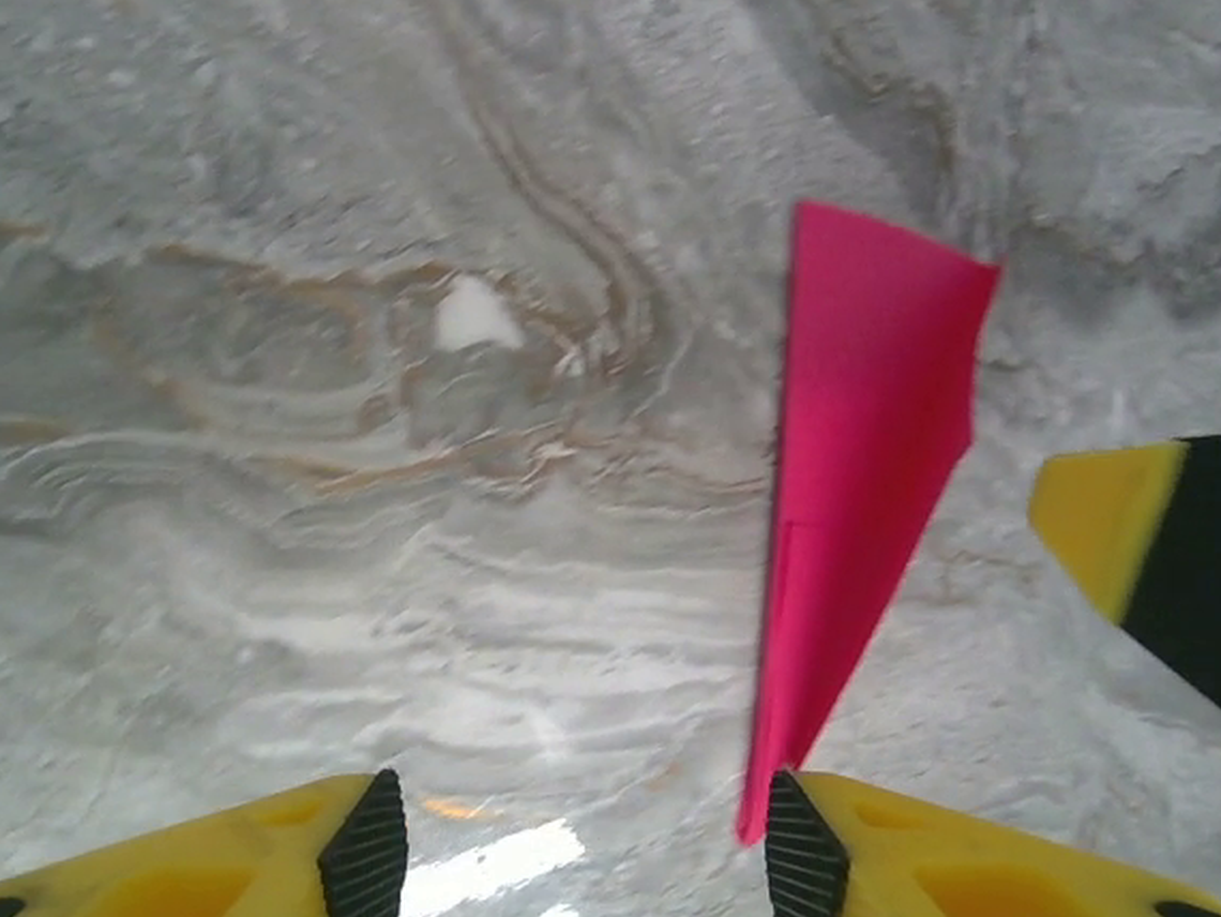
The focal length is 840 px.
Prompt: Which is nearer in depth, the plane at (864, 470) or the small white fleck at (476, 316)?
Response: Closer: the small white fleck

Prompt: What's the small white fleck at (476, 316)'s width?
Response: I'd estimate 1.8 centimeters.

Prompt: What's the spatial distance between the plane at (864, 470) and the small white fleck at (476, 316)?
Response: They're about 13.9 centimeters apart.

